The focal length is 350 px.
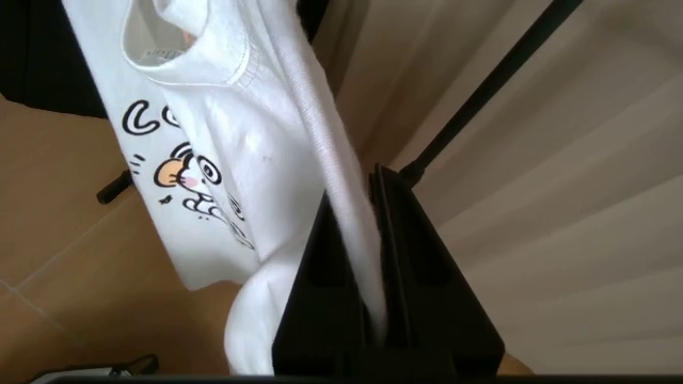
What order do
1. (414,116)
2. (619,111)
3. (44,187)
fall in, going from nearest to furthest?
(619,111) < (414,116) < (44,187)

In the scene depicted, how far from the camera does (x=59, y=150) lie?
114.0 centimetres

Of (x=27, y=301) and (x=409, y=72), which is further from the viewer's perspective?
(x=27, y=301)

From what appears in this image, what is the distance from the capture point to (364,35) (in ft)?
2.185

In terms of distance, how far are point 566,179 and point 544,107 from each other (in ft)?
0.661

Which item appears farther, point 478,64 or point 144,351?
point 144,351

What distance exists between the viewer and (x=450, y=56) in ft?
2.027

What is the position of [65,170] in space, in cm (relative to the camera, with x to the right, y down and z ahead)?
(-91.2, -7.1, 112.0)

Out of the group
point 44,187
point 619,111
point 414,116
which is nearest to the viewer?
point 619,111

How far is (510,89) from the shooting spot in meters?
0.613

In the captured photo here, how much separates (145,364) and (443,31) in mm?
1046

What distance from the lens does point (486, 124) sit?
706 mm

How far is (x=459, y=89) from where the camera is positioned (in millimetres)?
667

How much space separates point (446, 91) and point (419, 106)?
0.075 meters

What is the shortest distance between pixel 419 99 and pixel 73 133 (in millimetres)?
1189

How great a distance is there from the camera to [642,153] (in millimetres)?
578

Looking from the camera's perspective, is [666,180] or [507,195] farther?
[507,195]

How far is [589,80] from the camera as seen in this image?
0.537m

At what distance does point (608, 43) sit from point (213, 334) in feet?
3.827

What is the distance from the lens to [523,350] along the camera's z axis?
1.443m

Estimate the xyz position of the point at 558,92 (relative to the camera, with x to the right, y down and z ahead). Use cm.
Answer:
(37.1, -16.9, 57.7)

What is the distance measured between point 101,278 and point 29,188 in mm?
383

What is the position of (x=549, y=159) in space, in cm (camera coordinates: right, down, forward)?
(42.7, -6.6, 69.7)
